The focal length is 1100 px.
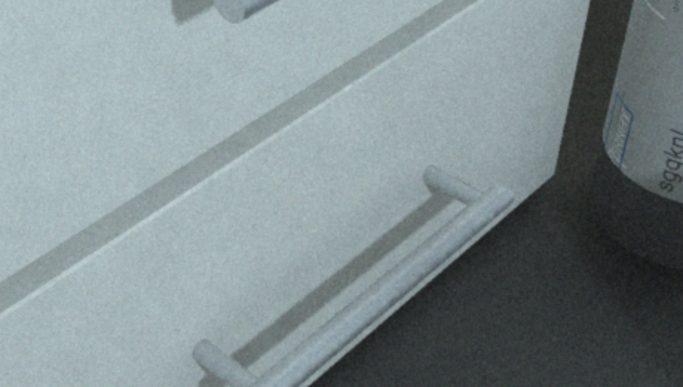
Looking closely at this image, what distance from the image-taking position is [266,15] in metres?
0.32

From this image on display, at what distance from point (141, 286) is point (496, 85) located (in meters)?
0.20

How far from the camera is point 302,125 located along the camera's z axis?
368mm

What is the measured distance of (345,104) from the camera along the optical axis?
38.3cm

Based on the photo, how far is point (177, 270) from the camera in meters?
0.35

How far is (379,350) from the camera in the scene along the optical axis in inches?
19.48

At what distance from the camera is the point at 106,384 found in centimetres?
34.8

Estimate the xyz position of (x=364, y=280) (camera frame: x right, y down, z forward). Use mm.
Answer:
(9, 36, 461)

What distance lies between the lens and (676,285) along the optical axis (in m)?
0.53

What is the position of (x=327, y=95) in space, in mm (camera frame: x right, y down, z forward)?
(-5, -34, 376)

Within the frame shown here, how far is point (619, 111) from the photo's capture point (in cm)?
52.4

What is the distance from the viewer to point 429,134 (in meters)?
0.45

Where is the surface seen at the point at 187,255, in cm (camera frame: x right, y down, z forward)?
(-4.9, 2.0, 35.0)
